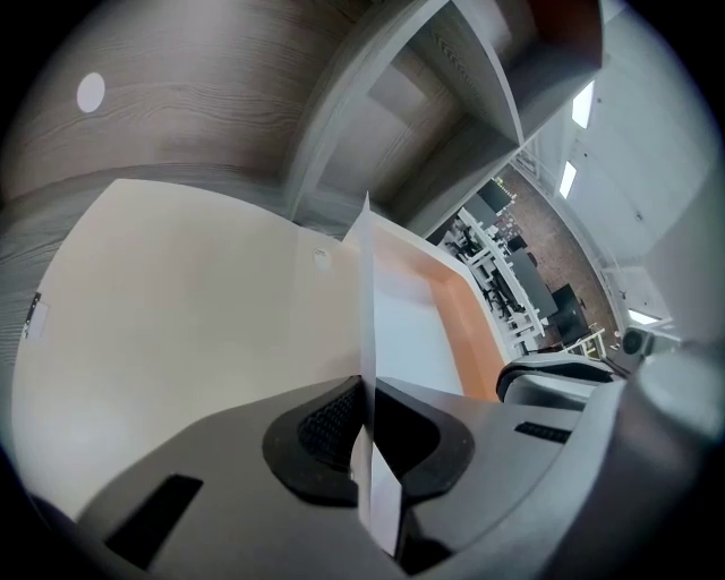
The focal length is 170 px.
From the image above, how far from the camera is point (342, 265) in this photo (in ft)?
0.632

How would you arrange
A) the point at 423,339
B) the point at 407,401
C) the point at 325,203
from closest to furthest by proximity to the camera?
the point at 407,401 → the point at 423,339 → the point at 325,203

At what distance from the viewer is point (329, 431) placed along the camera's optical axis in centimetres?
6.6

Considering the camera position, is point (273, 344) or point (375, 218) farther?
point (375, 218)

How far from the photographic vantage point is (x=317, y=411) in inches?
2.43

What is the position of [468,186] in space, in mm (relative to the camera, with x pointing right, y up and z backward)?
(189, 187, -242)

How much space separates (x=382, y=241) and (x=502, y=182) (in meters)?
2.522

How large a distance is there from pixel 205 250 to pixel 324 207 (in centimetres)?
17.5

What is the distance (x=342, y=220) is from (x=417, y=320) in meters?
0.181

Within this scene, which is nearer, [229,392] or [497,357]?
[229,392]

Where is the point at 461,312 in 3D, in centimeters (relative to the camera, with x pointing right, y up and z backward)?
(15.9, -3.1, -24.6)

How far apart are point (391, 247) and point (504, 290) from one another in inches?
113.06

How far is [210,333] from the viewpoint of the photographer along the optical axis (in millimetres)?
91

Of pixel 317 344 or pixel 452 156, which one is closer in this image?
pixel 317 344

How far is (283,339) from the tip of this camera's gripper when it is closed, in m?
0.069

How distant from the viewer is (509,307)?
264.0 centimetres

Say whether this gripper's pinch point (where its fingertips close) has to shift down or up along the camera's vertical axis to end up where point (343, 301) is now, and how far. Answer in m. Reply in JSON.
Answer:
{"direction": "up", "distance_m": 0.044}

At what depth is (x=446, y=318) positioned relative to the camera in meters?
0.253

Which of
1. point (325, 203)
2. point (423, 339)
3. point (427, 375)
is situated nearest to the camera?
point (427, 375)

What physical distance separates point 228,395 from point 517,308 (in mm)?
3756

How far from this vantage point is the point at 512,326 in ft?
8.582

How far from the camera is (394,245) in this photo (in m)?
0.205

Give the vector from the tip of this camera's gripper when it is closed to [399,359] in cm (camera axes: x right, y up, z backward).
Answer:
(3.3, -1.8, -6.3)

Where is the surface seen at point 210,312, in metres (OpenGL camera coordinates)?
(-0.104, -0.014, -0.096)

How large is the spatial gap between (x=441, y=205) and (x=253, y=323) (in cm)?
34.7

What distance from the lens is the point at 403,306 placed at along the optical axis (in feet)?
0.715

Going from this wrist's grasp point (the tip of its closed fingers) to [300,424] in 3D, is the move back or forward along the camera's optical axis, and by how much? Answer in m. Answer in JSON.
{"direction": "back", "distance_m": 0.059}
